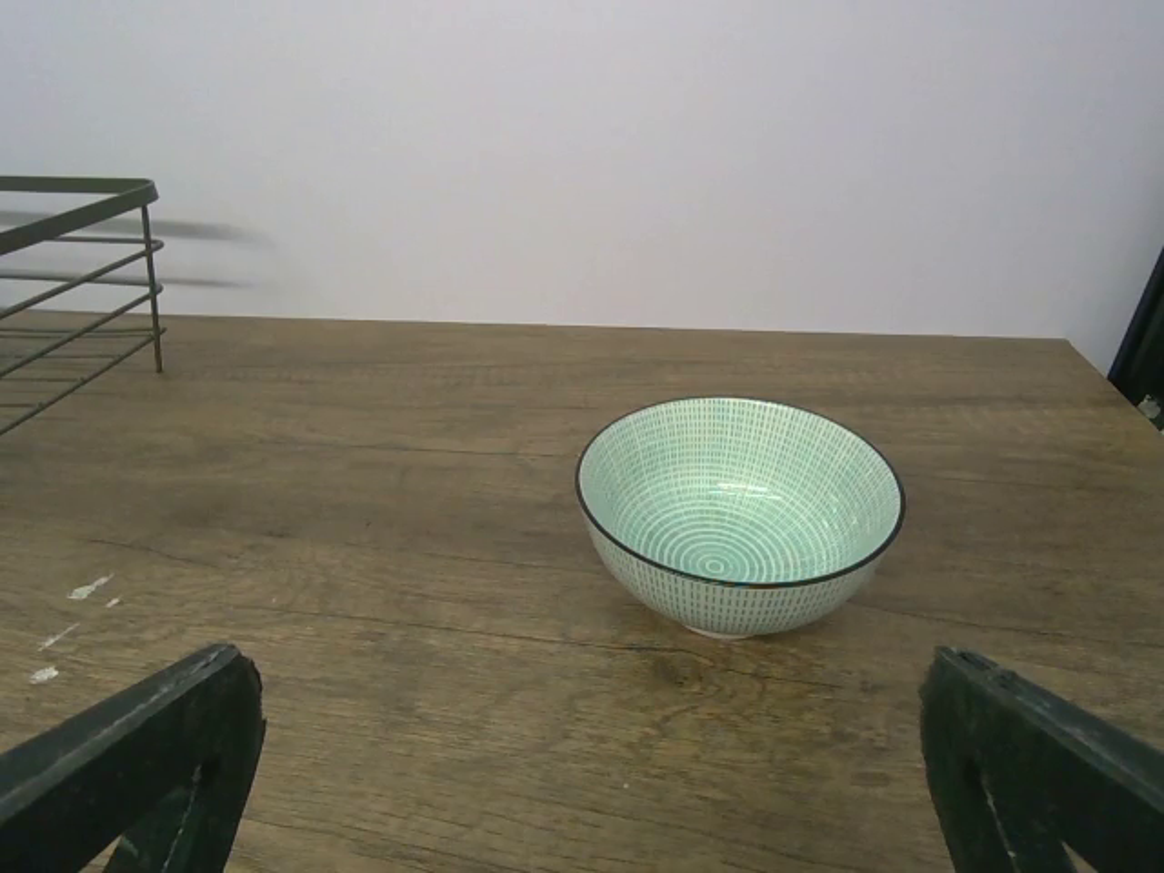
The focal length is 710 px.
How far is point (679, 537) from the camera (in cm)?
28.6
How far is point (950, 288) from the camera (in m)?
0.460
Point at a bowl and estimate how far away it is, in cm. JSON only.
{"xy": [741, 513], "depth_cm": 28.9}
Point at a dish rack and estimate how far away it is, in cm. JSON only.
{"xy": [26, 344], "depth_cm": 51.1}
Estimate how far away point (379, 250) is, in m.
0.503
